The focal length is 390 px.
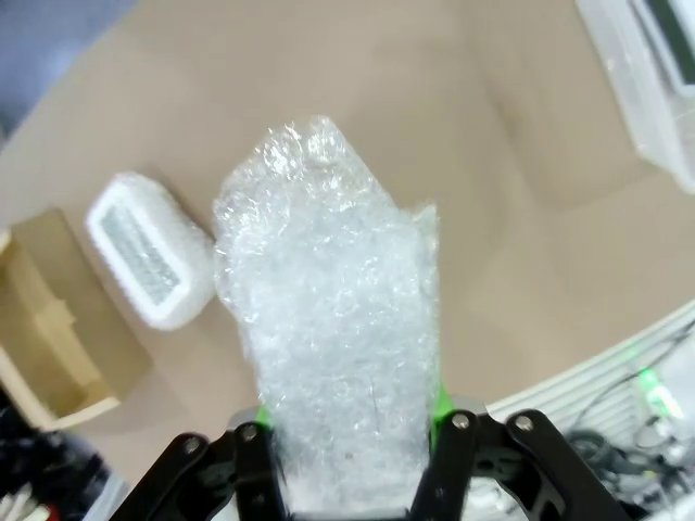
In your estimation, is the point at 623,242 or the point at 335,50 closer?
the point at 335,50

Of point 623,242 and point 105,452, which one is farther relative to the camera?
point 105,452

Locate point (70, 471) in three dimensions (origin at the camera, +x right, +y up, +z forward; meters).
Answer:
(-1.813, -1.319, 1.828)

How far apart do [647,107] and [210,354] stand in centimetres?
52.4

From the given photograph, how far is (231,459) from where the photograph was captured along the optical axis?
104 millimetres

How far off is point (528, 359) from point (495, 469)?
351 mm

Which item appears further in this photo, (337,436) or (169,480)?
(337,436)

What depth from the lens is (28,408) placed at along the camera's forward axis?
17.95 inches

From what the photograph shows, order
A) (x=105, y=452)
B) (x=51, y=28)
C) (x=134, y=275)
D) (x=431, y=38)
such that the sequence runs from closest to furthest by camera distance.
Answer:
(x=431, y=38) → (x=134, y=275) → (x=105, y=452) → (x=51, y=28)

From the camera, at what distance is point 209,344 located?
0.441 meters

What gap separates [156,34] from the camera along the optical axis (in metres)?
0.322

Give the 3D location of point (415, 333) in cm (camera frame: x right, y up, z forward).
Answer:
(1.8, -1.8, 10.7)

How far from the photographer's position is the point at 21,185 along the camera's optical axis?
1.293ft

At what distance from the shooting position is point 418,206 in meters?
0.365

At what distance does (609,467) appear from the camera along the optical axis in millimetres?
590

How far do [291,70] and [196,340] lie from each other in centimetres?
31.9

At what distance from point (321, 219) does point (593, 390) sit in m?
0.678

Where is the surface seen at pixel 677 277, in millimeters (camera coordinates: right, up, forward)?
(391, -12, 358)

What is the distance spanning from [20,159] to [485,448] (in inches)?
23.41

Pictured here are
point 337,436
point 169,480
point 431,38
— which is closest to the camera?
point 169,480

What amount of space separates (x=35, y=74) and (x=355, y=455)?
6.628 ft

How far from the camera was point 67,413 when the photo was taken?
431 millimetres

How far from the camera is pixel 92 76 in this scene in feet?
1.117
